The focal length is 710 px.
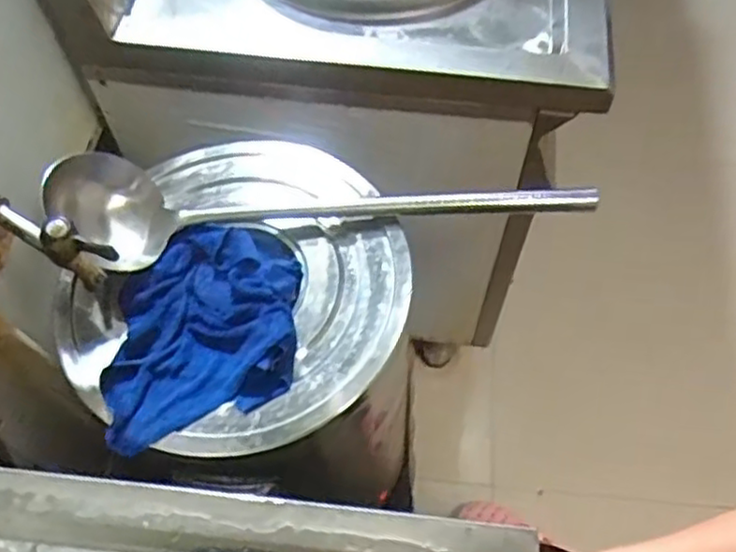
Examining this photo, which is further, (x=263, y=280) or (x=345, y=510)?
(x=263, y=280)

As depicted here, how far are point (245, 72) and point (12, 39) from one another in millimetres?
236

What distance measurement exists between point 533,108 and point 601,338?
4.732 feet

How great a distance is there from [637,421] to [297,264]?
1.96 metres

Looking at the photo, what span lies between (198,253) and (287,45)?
0.31 metres

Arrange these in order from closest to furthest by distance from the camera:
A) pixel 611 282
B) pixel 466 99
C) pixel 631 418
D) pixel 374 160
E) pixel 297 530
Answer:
pixel 297 530 → pixel 466 99 → pixel 374 160 → pixel 611 282 → pixel 631 418

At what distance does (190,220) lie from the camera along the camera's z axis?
0.66 m

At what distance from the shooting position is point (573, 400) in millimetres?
2063

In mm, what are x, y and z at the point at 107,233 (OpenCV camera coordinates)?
(-243, -40, 661)

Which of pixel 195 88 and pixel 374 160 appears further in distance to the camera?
pixel 374 160

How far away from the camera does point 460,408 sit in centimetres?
139.7

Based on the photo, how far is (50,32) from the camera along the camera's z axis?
2.398 ft

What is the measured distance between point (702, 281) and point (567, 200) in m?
1.79

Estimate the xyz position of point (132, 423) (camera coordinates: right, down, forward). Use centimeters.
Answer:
(-19.4, 12.1, 58.3)

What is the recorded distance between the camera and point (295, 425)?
22.83 inches

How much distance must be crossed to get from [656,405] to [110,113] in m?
2.06

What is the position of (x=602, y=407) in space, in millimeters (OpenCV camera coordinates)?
(720, 404, 2177)

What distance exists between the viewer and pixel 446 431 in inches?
55.05

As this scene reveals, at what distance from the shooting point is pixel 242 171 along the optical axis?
703mm

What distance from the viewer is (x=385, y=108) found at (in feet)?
2.45

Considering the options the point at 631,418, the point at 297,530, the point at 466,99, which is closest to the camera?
the point at 297,530

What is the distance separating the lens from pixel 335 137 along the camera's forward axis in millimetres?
805

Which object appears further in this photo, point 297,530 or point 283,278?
point 283,278
